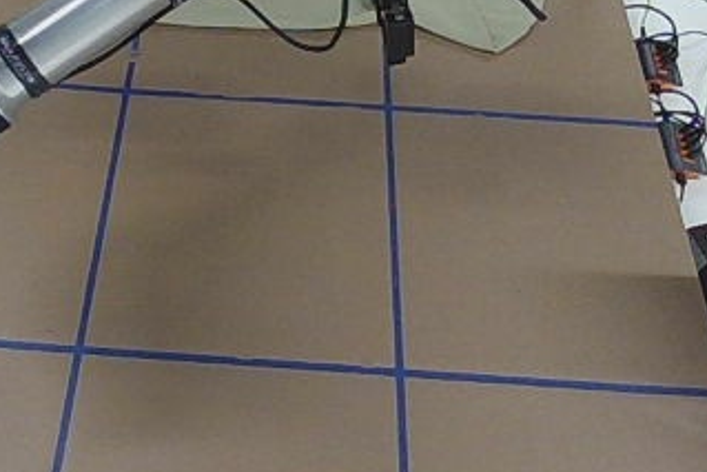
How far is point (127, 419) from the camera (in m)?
0.972
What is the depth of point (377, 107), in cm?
124.0
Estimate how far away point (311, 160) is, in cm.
118.0
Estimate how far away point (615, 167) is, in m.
1.175
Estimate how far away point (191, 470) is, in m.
0.941
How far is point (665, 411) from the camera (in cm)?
97.8
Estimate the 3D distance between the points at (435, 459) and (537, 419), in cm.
13.6
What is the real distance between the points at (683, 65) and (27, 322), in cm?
115.6
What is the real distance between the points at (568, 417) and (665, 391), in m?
0.126
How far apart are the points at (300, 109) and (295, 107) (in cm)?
0.8
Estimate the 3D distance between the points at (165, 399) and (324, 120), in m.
0.465
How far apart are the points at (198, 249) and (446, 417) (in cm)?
37.3
